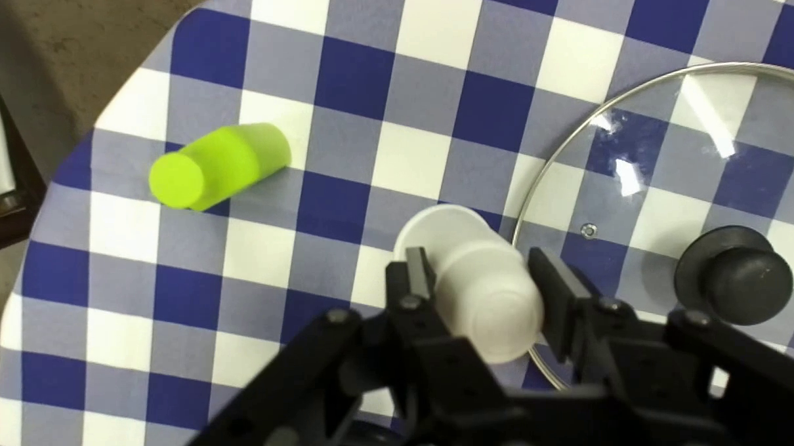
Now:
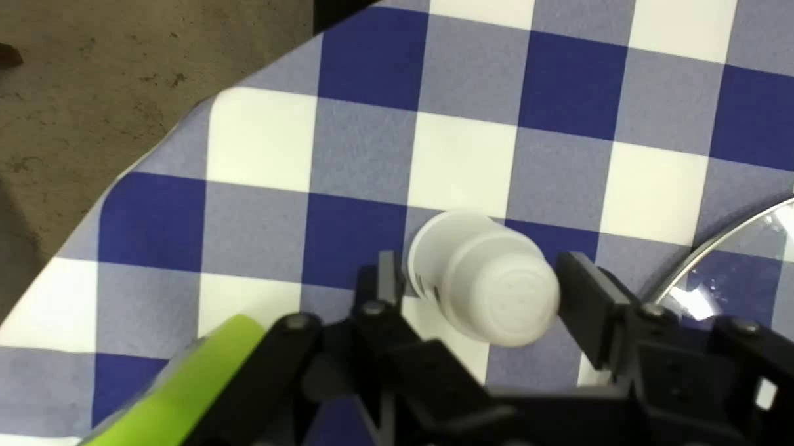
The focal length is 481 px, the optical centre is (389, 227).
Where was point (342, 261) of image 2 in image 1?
[343, 90]
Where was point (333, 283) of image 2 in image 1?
[335, 106]
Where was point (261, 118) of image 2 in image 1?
out of view
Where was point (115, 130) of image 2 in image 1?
[148, 19]
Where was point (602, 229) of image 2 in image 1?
[536, 85]
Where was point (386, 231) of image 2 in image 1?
[376, 70]
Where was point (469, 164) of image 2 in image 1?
[442, 24]
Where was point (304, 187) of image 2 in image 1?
[319, 31]
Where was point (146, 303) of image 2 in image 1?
[201, 108]
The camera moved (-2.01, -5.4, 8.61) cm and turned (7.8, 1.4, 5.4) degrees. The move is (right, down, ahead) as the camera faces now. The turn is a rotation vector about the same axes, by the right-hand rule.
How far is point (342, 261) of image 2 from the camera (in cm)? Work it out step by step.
Same point in image 1: (343, 90)
Lens distortion: small
Without the rotation = (343, 90) rotated by (-7.8, -1.4, -5.4) degrees = (323, 163)
Disparity in y = 163 - 261 = -98 px
Pixels from centre = 163 - 227 = -64 px
Depth = (focal length * move down - pixels from centre * move ahead) / disparity = (481 * (-5.4) - (-64) * 8.61) / (-98) = (-2597.4 - (-551.04)) / (-98) = -2046.36 / (-98) = 20.9 cm
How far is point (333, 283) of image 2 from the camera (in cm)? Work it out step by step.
Same point in image 1: (335, 106)
Lens distortion: small
Without the rotation = (335, 106) rotated by (-7.8, -1.4, -5.4) degrees = (317, 179)
Disparity in y = 179 - 283 = -104 px
Pixels from centre = 179 - 227 = -48 px
Depth = (focal length * move down - pixels from centre * move ahead) / disparity = (481 * (-5.4) - (-48) * 8.61) / (-104) = (-2597.4 - (-413.28)) / (-104) = -2184.12 / (-104) = 21.0 cm
